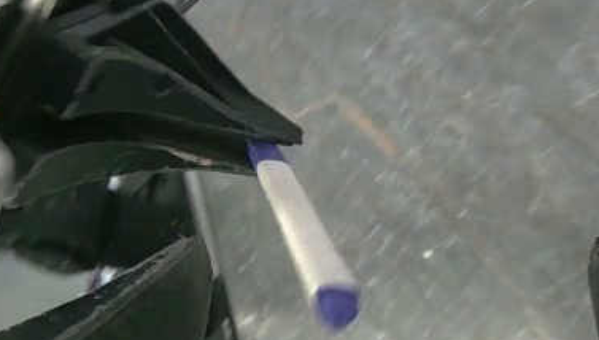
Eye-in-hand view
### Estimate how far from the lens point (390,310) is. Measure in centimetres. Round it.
roughly 42 centimetres

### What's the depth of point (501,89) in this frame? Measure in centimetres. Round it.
roughly 42 centimetres

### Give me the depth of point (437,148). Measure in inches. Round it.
roughly 17 inches

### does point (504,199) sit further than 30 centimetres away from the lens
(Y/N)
Y

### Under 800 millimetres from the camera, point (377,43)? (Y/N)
Y

